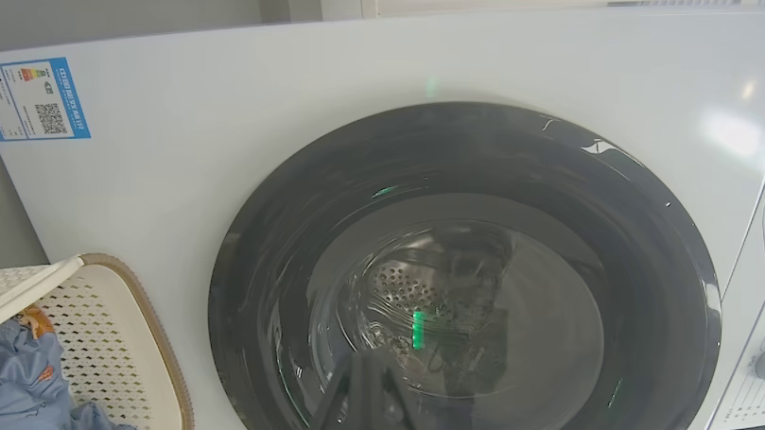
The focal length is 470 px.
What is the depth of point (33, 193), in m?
0.439
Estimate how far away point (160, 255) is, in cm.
46.1
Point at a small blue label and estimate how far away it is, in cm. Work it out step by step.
Location: (26, 88)
Edges: (25, 61), (34, 139)
Size in the image = sqrt((34 - 25)**2 + (139 - 61)**2) = 79 px
Actual size ~ 6.4 cm
Depth = focal length * actual size / size in the image = 470 * 6.4 / 79 = 38.1 cm
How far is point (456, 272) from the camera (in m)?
0.486
